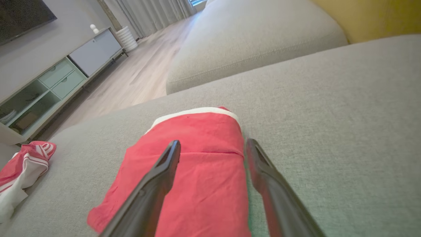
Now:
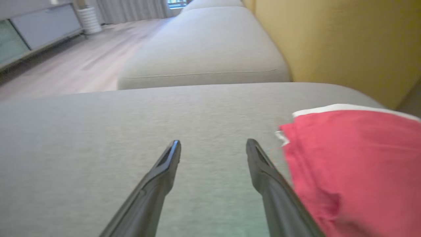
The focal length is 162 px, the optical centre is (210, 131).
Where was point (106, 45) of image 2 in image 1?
[144, 57]
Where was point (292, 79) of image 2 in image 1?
[349, 41]
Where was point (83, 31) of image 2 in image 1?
[123, 50]
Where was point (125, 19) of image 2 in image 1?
[155, 29]
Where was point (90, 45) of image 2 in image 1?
[132, 61]
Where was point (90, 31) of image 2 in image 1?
[129, 48]
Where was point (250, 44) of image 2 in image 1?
[291, 15]
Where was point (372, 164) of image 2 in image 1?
out of view
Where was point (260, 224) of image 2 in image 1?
[361, 206]
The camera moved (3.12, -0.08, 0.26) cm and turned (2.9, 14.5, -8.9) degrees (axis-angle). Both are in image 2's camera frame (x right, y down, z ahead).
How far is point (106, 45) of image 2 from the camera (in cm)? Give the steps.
Same point in image 1: (144, 57)
Lens distortion: small
Without the rotation = (144, 57) rotated by (-2.9, -14.5, 8.9) degrees = (106, 44)
Shift in y = 44 − 45 = -1 px, too small to triangulate
Estimated depth ≈ 203.9 cm
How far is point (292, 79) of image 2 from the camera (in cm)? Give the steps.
Same point in image 1: (349, 41)
Lens distortion: too large to triangulate
Estimated depth ≈ 50.6 cm
